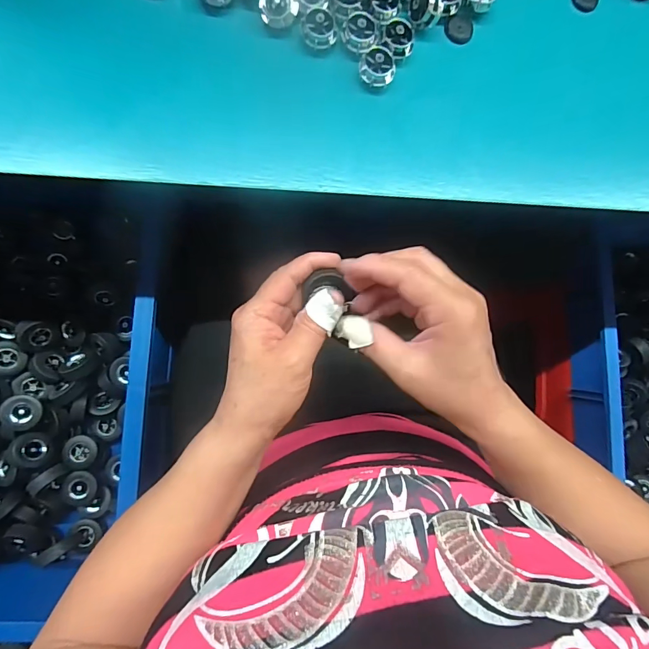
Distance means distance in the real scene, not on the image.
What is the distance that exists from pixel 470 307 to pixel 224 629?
0.689ft

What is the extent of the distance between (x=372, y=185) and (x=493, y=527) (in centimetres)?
23.0

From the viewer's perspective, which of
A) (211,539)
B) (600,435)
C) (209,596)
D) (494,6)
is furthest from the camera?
(600,435)

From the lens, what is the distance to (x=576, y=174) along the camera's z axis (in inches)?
11.77

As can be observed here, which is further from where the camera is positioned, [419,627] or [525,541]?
[525,541]

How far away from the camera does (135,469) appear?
0.375 m

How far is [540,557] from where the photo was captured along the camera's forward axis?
0.201 meters

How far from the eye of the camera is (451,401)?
249mm

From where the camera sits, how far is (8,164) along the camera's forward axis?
264 mm

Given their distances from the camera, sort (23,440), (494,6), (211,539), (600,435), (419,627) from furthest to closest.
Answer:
(600,435), (23,440), (494,6), (211,539), (419,627)

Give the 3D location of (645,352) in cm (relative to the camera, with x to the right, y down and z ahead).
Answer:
(40.9, 3.5, 48.9)

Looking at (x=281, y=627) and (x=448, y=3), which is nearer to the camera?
(x=281, y=627)

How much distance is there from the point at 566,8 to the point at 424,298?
0.289m

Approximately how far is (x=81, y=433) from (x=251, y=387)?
1.068 feet

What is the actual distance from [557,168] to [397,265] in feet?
0.541

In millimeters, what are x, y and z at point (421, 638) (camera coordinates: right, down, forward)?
(45, 143, 176)

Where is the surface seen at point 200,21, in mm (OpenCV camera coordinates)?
(-84, -207, 288)

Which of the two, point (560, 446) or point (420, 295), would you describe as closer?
point (420, 295)

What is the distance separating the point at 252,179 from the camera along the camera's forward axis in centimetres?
27.2

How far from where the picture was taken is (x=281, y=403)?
254 mm

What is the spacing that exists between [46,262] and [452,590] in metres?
0.517

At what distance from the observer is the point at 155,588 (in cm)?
26.1

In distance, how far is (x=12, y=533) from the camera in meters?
0.434
